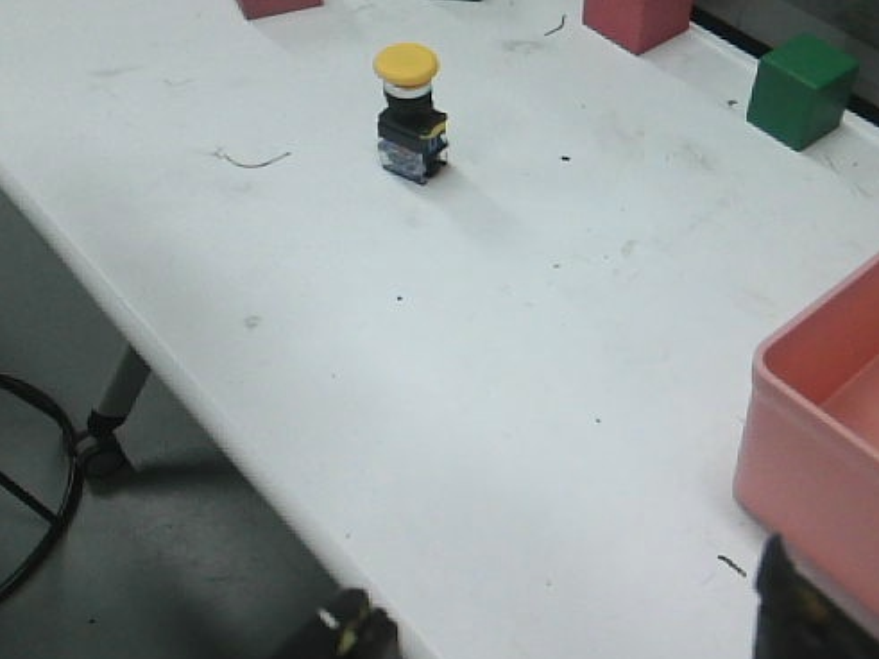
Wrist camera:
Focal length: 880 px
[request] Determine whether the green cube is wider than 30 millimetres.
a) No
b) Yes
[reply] b) Yes
